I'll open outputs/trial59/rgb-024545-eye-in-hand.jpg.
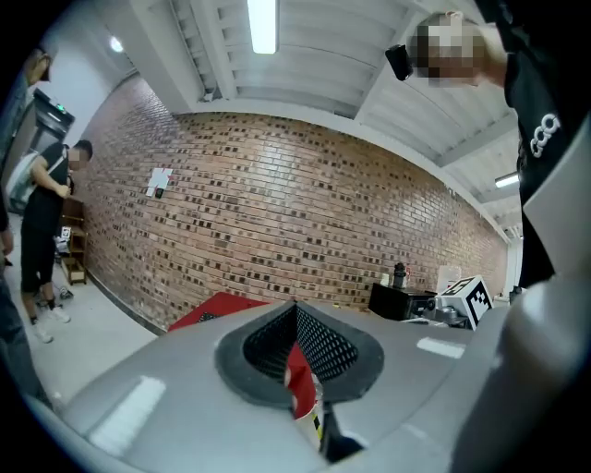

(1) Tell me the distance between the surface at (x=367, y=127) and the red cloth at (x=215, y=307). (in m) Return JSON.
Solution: {"value_m": 2.24}
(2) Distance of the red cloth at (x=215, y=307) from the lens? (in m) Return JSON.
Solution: {"value_m": 0.71}
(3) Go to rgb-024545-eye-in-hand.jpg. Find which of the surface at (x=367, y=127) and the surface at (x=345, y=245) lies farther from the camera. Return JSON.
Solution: {"value": "surface at (x=367, y=127)"}
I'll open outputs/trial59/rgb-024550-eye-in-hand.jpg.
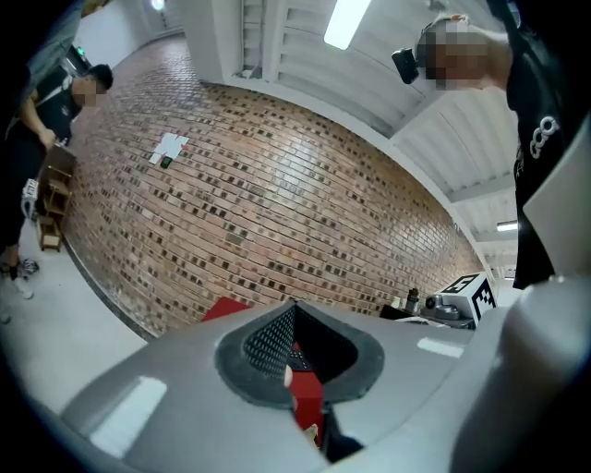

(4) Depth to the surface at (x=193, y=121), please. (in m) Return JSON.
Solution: {"value_m": 0.87}
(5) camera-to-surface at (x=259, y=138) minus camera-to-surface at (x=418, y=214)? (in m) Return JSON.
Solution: {"value_m": -0.28}
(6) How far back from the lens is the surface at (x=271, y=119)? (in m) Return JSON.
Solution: {"value_m": 1.01}
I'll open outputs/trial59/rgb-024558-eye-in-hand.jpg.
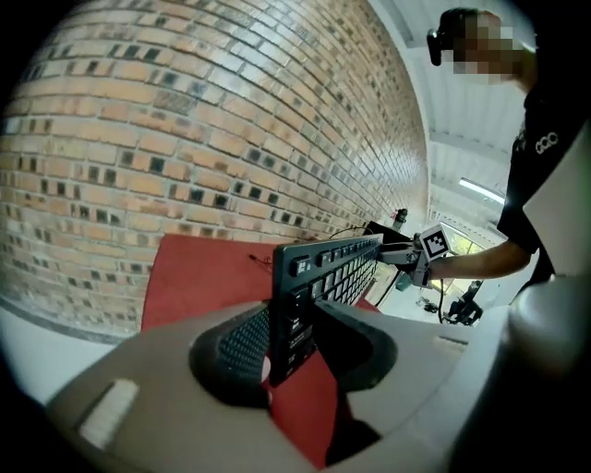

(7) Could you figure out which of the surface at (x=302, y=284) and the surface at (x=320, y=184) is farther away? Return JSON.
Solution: {"value": "surface at (x=320, y=184)"}
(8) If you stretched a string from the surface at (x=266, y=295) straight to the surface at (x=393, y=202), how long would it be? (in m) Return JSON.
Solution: {"value_m": 1.60}
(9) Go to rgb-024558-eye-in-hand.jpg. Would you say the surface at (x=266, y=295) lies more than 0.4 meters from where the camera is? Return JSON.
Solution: {"value": false}
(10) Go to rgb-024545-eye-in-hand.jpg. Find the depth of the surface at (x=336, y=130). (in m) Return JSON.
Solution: {"value_m": 1.25}
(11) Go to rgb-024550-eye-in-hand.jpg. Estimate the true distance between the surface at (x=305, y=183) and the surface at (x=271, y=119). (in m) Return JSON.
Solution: {"value_m": 0.68}
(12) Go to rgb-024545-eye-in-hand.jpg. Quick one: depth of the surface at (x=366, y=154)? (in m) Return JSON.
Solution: {"value_m": 1.26}
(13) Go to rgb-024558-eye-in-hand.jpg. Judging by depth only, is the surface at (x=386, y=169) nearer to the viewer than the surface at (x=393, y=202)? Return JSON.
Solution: {"value": true}
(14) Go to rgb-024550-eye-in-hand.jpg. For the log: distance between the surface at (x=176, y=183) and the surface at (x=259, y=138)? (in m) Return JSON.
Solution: {"value_m": 0.73}
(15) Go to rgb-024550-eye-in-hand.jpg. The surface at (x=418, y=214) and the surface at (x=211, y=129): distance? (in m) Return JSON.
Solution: {"value_m": 2.21}
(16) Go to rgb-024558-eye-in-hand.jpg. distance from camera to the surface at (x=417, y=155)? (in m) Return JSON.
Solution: {"value_m": 1.27}
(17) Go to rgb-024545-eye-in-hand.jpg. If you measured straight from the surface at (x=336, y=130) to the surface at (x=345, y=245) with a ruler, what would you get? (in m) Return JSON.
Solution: {"value_m": 1.20}
